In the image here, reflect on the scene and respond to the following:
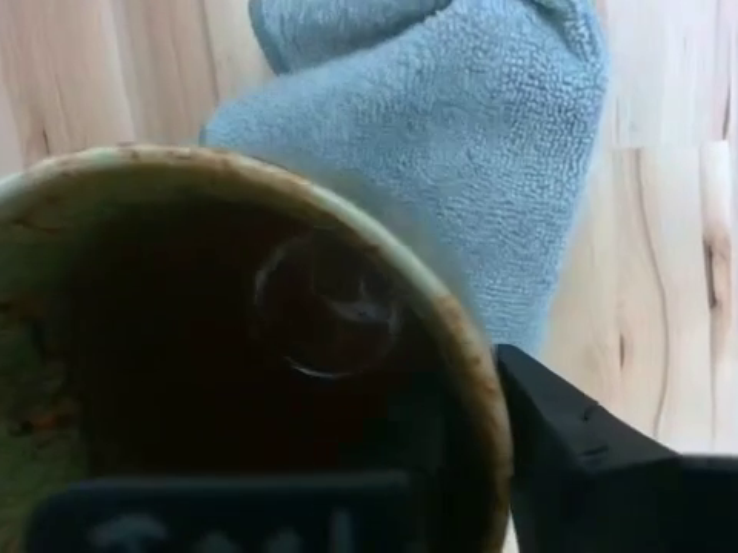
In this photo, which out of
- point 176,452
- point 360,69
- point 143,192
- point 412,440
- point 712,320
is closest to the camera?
point 412,440

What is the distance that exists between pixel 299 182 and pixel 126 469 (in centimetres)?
9.1

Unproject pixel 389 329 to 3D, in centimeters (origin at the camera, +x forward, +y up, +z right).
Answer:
(18.3, -1.9, 0.8)

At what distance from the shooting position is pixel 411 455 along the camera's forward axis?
62mm

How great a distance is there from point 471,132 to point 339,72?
45 millimetres

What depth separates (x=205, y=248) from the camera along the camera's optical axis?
142mm

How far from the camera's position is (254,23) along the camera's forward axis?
0.529 ft

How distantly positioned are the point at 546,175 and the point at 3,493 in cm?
15.4

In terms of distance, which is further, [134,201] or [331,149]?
[331,149]

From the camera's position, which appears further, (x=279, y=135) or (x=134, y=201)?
(x=279, y=135)

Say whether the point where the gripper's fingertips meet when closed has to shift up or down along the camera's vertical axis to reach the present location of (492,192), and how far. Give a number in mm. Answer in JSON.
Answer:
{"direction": "up", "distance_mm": 46}

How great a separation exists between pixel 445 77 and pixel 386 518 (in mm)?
136

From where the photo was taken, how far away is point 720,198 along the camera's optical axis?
0.573 feet

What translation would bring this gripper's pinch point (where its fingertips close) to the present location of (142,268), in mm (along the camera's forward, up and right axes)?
(16, 21, -74)

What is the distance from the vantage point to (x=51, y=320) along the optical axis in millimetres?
104

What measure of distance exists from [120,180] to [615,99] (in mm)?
167

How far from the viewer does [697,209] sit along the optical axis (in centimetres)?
17.6

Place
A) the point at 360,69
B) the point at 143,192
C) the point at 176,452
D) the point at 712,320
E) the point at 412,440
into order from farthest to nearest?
the point at 712,320, the point at 360,69, the point at 176,452, the point at 143,192, the point at 412,440

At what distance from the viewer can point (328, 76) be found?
0.158 meters

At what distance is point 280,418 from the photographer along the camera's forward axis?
0.162 metres

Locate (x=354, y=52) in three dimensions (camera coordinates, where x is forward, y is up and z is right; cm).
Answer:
(15.8, 7.0, -0.4)

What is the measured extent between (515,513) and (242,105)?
0.144m

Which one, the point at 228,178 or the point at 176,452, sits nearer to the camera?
the point at 228,178

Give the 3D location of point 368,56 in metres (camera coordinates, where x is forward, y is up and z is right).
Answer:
(0.154, 0.068, 0.000)

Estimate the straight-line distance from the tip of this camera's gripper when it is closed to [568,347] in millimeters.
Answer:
99

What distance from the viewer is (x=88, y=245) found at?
3.94 inches

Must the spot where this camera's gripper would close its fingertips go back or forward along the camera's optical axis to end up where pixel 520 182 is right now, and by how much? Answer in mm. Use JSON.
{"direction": "forward", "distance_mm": 47}
